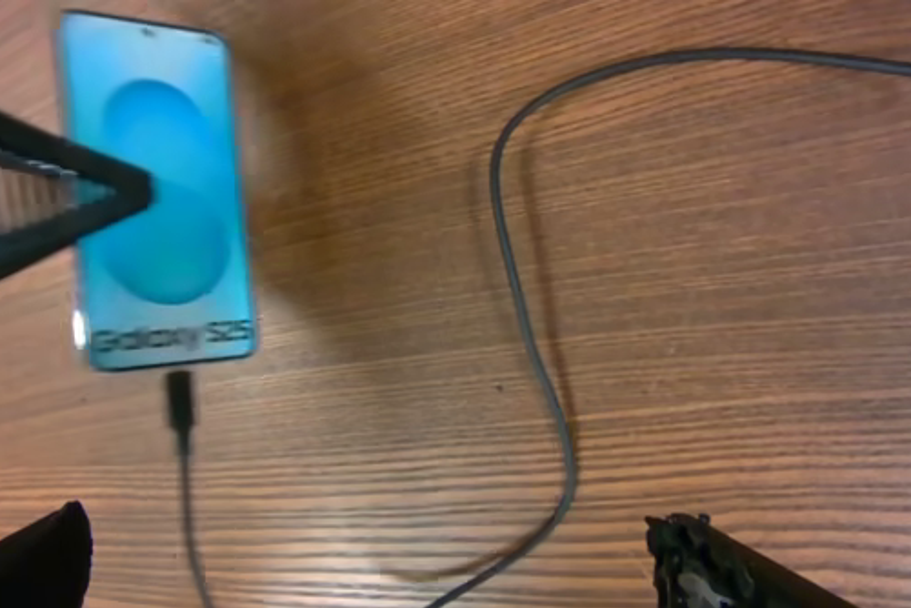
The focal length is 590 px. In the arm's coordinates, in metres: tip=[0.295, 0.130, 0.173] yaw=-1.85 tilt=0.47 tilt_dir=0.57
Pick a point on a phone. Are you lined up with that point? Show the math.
Phone: at (164, 312)
Going straight down, the gripper lands at: (523, 357)
Offset right in the image ~ -0.132 m
Offset up in the image ~ 0.021 m
Image right, in the arm's axes = (cos(yaw), sin(yaw)) = (cos(-1.85), sin(-1.85)) = (-0.276, -0.961)
Image up, in the arm's axes = (-sin(yaw), cos(yaw)) = (0.961, -0.276)
Move = offset right * image right + offset up * image up = -0.132 * (-0.276, -0.961) + 0.021 * (0.961, -0.276) = (0.057, 0.121) m
Target = tip + move = (0.295, 0.130) + (0.057, 0.121) = (0.352, 0.251) m
Distance to move = sqrt(0.057**2 + 0.121**2) = 0.134 m
Lined up (within 0.02 m)? 0.134 >= 0.02, so no
